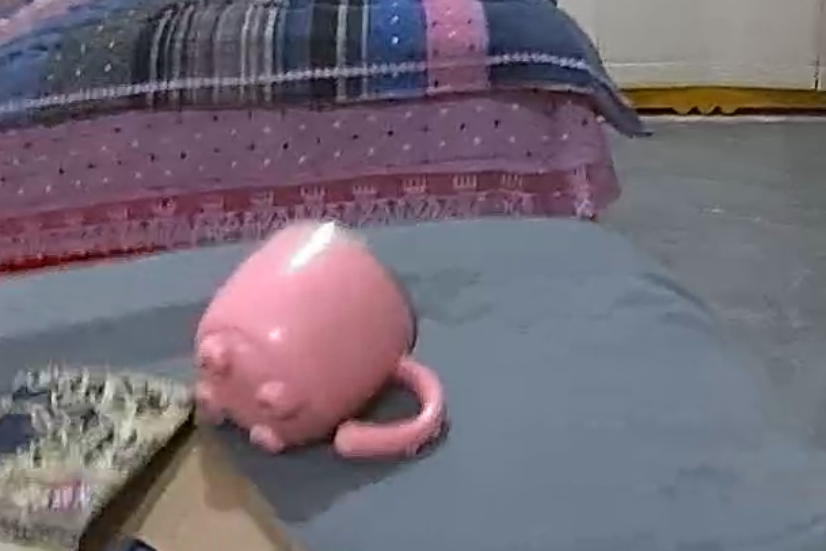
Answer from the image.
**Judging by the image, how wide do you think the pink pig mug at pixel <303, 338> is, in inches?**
3.5 inches

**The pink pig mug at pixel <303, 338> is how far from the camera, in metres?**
0.307 metres

